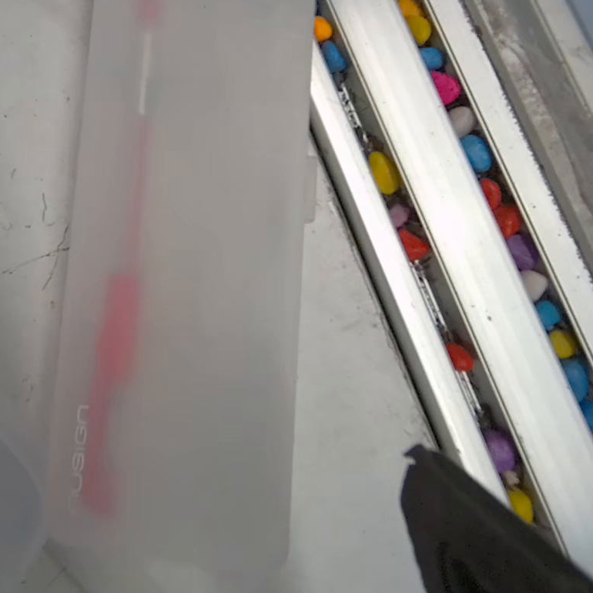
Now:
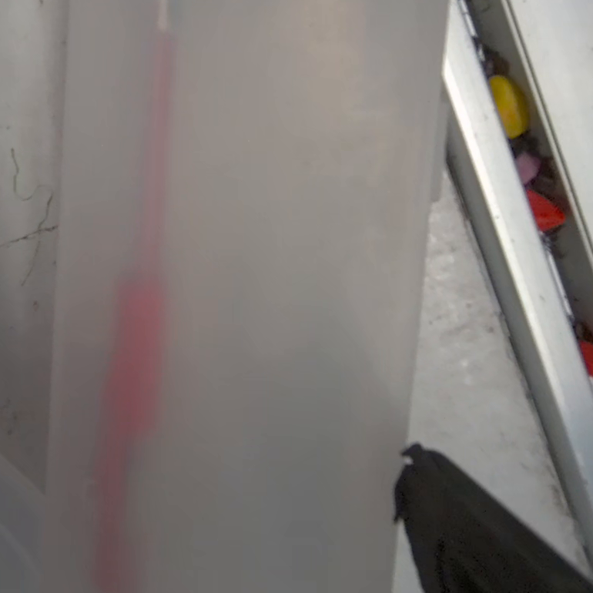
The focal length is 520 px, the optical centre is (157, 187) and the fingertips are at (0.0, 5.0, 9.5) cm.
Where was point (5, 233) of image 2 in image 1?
[34, 251]
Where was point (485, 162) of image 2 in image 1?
[364, 207]
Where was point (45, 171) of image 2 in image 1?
[64, 208]
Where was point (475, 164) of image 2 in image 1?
[358, 208]
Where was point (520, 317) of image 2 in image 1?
[398, 318]
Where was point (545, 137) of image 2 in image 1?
[408, 193]
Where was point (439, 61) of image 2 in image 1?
[322, 137]
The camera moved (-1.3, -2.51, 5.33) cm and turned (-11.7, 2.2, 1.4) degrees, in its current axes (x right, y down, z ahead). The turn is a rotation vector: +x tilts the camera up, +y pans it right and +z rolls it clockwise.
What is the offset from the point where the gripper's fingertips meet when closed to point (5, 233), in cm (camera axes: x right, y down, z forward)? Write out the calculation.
Match in image 1: (34, 251)
Lens distortion: small
With the camera's turn undone = (34, 251) rotated by (11.7, -2.2, -1.4) degrees = (14, 148)
Shift in y = 148 - 233 = -85 px
Pixels from centre = 148 - 187 = -39 px
Depth = (focal length * move down - pixels from centre * move ahead) / shift = (520 * (-2.51) - (-39) * 5.33) / (-85) = (-1305.2 - (-207.87)) / (-85) = -1097.33 / (-85) = 12.9 cm
Right of the camera = (x - centre x) * depth / focal length = (5 - 157) * 12.9 / 520 = -3.8 cm
Down from the camera = (y - centre y) * depth / focal length = (233 - 187) * 12.9 / 520 = 1.1 cm
From the fingertips = (right, down, depth) - fingertips = (-3.8, 1.1, 12.9) - (0.0, 5.0, 9.5) = (-3.8, -3.9, 3.4) cm
Between the fingers? no
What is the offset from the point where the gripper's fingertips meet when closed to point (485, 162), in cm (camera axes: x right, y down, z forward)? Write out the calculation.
Match in image 1: (364, 207)
Lens distortion: small
With the camera's turn undone = (364, 207) rotated by (11.7, -2.2, -1.4) degrees = (343, 96)
Shift in x = 343 - 485 = -142 px
Pixels from centre = 343 - 157 = 186 px
Depth = (focal length * move right - pixels from centre * move ahead) / shift = (520 * (-1.3) - 186 * 5.33) / (-142) = (-676 - 991.38) / (-142) = -1667.38 / (-142) = 11.7 cm
Right of the camera = (x - centre x) * depth / focal length = (485 - 157) * 11.7 / 520 = 7.4 cm
Down from the camera = (y - centre y) * depth / focal length = (162 - 187) * 11.7 / 520 = -0.6 cm
From the fingertips = (right, down, depth) - fingertips = (7.4, -0.6, 11.7) - (0.0, 5.0, 9.5) = (7.4, -5.6, 2.2) cm
Between the fingers? no
